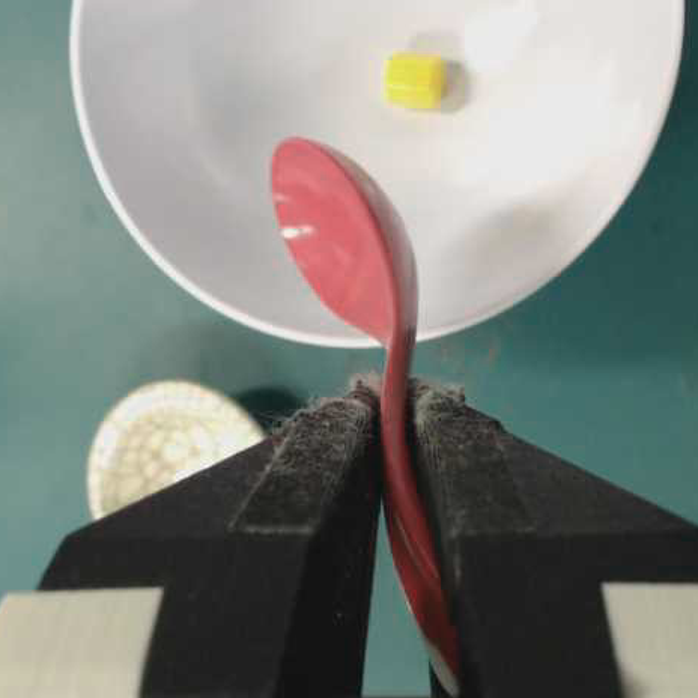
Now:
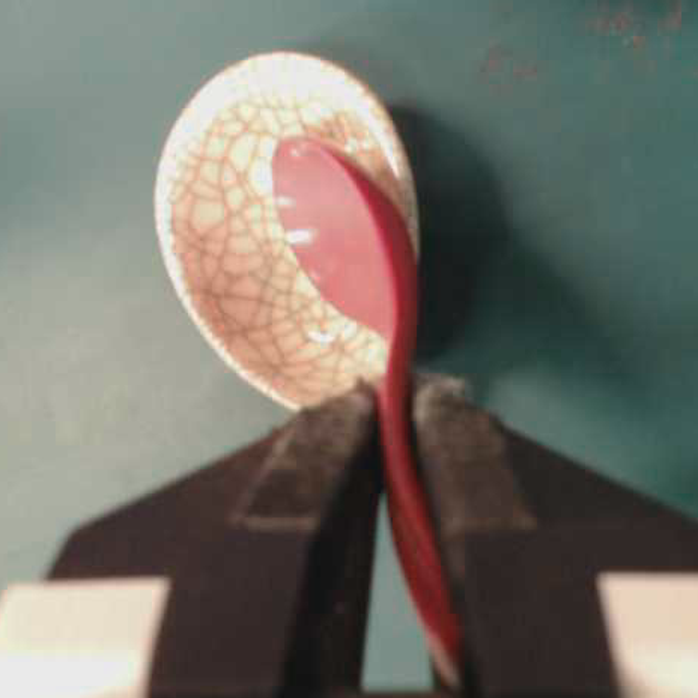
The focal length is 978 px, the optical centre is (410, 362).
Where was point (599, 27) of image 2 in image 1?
[432, 353]
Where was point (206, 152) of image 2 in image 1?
[127, 445]
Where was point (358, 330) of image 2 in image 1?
hidden
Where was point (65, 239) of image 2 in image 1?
[10, 453]
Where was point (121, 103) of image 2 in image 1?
[48, 344]
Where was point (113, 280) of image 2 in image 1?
[53, 493]
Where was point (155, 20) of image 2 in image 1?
[74, 275]
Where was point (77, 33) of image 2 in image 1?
[5, 274]
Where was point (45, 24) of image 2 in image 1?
out of view
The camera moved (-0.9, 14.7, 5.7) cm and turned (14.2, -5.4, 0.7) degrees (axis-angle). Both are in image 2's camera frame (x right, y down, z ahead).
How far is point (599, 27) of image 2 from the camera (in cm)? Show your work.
Same point in image 1: (432, 353)
Lens distortion: small
Without the rotation = (432, 353) rotated by (-14.2, 5.4, -0.7) degrees = (529, 600)
Parallax in y = 600 - 27 = 573 px
Pixels from centre = 600 - 362 = 238 px
Depth = (focal length * move down - pixels from centre * move ahead) / parallax = (978 * 14.7 - 238 * 5.7) / 573 = (14376.6 - 1356.6) / 573 = 13020 / 573 = 22.7 cm
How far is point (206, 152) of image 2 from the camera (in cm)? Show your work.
Same point in image 1: (127, 445)
Lens distortion: small
Without the rotation = (127, 445) rotated by (-14.2, 5.4, -0.7) degrees = (215, 698)
Parallax in y = 698 - 152 = 546 px
Pixels from centre = 698 - 362 = 336 px
Depth = (focal length * move down - pixels from centre * move ahead) / parallax = (978 * 14.7 - 336 * 5.7) / 546 = (14376.6 - 1915.2) / 546 = 12461.4 / 546 = 22.8 cm
